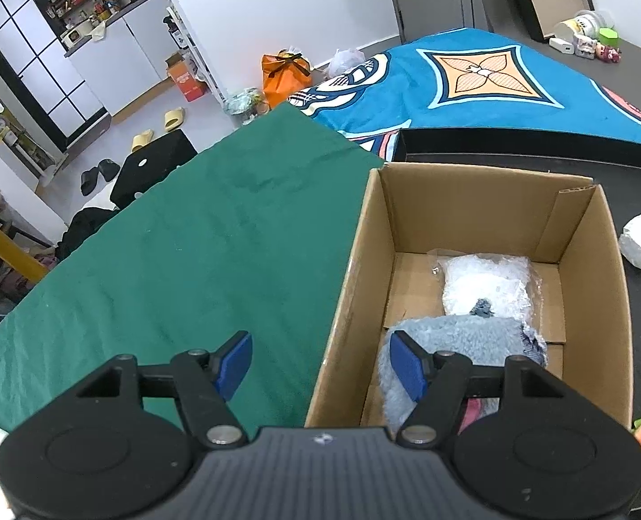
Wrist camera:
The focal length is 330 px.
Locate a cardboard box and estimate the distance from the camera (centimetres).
483,210, 20 cm

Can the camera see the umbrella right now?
no

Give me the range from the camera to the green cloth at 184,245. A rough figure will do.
approx. 38 cm

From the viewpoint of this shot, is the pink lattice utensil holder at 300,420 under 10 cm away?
no pink lattice utensil holder in this image

